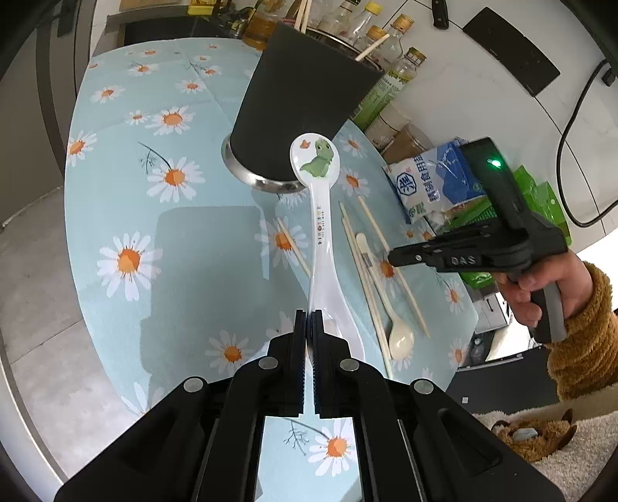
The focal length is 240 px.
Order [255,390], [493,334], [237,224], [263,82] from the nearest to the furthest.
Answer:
[255,390] → [263,82] → [237,224] → [493,334]

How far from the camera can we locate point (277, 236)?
23.5cm

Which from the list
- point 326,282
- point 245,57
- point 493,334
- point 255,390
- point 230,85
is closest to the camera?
point 255,390

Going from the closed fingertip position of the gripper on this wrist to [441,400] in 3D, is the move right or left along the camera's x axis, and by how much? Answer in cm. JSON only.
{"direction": "right", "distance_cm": 4.1}

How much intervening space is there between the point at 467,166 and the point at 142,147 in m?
0.459

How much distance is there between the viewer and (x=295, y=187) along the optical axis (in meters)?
0.267

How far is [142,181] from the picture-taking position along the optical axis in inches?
7.40

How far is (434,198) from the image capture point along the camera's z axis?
354 mm

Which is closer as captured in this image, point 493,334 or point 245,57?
point 245,57

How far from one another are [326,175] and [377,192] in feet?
0.754

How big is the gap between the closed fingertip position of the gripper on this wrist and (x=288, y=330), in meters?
0.079

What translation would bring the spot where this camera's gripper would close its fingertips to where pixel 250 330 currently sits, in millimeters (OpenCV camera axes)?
(-49, 25, 55)

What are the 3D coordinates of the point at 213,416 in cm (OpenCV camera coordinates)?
(-3.2, 5.2, 6.1)

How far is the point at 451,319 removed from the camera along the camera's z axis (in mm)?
314

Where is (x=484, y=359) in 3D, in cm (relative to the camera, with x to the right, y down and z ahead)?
(132.4, 76.6, 133.4)

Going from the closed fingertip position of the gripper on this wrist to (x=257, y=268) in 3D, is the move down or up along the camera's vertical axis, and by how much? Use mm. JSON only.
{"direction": "up", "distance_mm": 25}

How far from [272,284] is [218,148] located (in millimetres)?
174

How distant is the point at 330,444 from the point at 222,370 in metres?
0.120

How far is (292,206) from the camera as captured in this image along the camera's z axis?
0.853ft

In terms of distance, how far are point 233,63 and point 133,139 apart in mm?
307

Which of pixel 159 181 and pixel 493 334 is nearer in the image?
pixel 159 181

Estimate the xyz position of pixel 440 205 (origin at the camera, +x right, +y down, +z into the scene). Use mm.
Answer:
(218, -89, 353)

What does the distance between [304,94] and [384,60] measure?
1.001 ft

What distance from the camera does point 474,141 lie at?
131 millimetres

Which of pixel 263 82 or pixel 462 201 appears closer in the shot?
pixel 263 82

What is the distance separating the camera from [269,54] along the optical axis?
0.141 metres

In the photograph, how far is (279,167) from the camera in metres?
0.234
